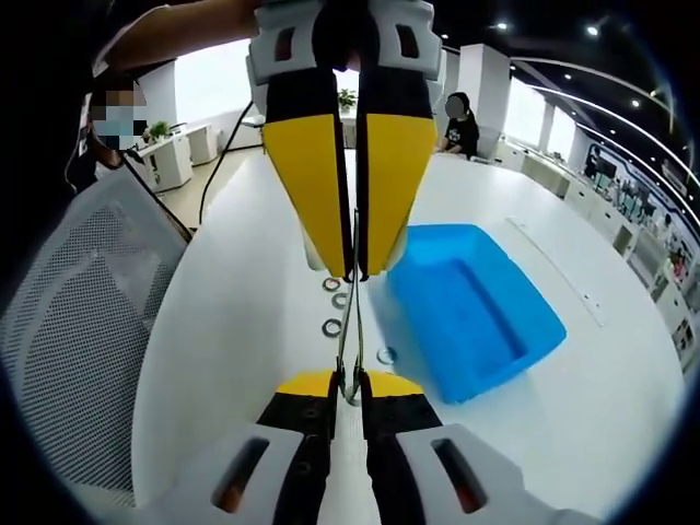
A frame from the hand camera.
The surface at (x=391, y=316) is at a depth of 20.8 cm.
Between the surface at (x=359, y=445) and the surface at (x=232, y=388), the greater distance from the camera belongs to the surface at (x=232, y=388).
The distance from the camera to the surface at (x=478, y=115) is 291.3 cm.
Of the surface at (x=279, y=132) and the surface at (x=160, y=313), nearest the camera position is the surface at (x=279, y=132).
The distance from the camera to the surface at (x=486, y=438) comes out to 11.8 cm.
